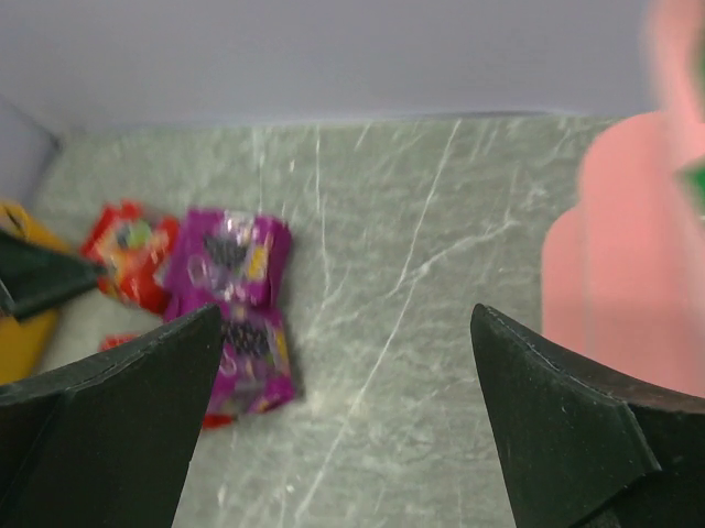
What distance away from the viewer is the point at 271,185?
721mm

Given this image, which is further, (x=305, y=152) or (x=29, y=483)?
(x=305, y=152)

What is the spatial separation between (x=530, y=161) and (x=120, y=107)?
2.422 ft

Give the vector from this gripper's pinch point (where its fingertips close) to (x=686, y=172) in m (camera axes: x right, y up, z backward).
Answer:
(0.173, 0.065, -0.071)

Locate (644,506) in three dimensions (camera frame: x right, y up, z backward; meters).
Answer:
(0.041, -0.036, -0.062)

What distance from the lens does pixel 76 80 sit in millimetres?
754

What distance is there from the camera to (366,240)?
0.647 m

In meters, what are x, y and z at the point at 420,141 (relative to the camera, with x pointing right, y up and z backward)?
(0.096, 0.197, -0.708)

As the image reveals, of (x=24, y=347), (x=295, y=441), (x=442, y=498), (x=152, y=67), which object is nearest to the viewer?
(x=442, y=498)

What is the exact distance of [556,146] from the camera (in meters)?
0.660

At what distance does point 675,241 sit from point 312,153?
0.536 meters

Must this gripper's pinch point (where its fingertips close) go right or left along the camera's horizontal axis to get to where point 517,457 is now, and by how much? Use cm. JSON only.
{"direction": "right", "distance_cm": 4.4}

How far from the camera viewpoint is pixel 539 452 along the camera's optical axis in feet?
0.303

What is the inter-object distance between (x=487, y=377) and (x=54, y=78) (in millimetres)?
923

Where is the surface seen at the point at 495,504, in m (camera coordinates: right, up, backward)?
(0.149, -0.271, -0.478)

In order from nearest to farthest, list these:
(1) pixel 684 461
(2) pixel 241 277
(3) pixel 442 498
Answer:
(1) pixel 684 461, (3) pixel 442 498, (2) pixel 241 277

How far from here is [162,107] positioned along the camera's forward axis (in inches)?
31.19

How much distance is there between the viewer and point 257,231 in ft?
2.026

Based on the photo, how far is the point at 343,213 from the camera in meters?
0.673

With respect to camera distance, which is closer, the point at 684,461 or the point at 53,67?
the point at 684,461

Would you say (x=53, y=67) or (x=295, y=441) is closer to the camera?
(x=295, y=441)

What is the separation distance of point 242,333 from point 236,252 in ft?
0.442

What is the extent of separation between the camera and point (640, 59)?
0.581 m

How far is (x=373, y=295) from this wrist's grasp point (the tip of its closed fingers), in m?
0.460

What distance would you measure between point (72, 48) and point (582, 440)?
876mm

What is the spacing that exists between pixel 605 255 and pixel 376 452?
339mm

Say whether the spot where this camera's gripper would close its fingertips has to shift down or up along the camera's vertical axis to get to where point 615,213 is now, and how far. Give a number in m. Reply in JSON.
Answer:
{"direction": "up", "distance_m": 0.062}
